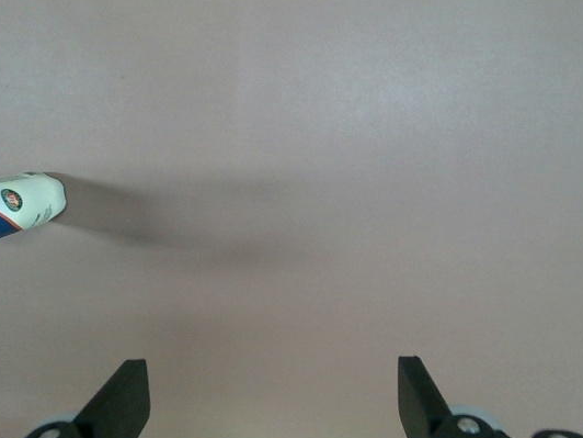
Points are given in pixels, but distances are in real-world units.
Point (x=521, y=203) and point (x=546, y=420) are thirty-five centimetres apart.
Point (x=546, y=420) has a depth from the camera of sixty-six centimetres.
From where the picture was taken, point (x=547, y=179) is about fifty-eight centimetres away.
